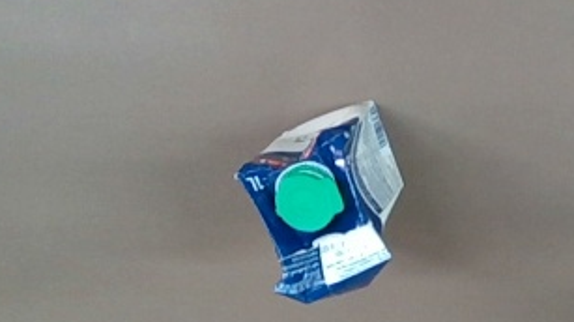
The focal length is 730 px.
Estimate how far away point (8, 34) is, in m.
0.550
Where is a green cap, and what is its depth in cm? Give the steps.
Location: (307, 190)
Edge pixels: (309, 161), (309, 231)
Span in the image = 231 − 161 = 70 px
Real span ≈ 3.4 cm
Depth = focal length × real span / span in the image = 730 × 3.4 / 70 = 35.5 cm
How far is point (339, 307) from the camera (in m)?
0.565
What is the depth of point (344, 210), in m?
0.356
